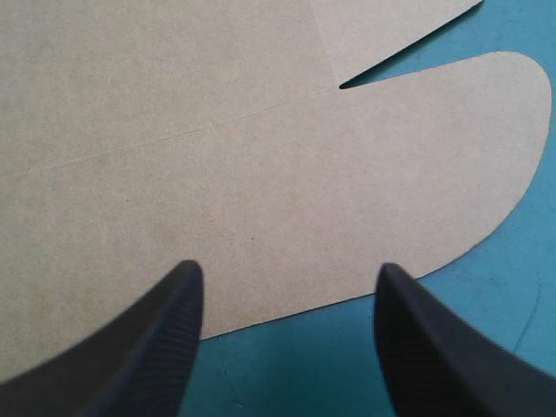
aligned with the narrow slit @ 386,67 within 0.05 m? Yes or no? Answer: No.
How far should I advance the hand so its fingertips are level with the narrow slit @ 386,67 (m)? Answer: Counting only the direction the gripper points, the narrow slit @ 386,67 is ahead of the jaw tips by 0.140 m.
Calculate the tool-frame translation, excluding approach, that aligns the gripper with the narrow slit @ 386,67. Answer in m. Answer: In the gripper's own frame, pointing the fingers straight at the narrow slit @ 386,67 calls for a shift of 0.052 m right and 0.041 m up.
